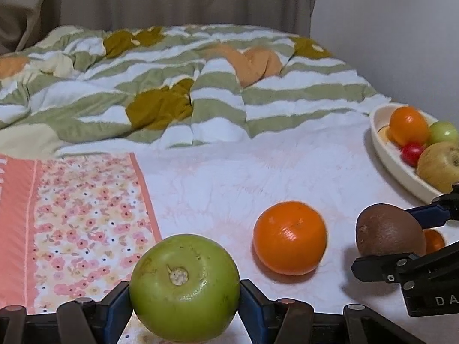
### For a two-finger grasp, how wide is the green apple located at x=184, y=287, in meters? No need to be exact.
0.05m.

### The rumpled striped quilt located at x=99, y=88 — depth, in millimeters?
720mm.

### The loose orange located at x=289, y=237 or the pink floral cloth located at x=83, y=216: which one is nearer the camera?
The loose orange.

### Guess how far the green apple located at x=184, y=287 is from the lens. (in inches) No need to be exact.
5in.

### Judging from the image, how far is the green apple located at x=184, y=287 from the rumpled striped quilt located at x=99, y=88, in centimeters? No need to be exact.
72cm.

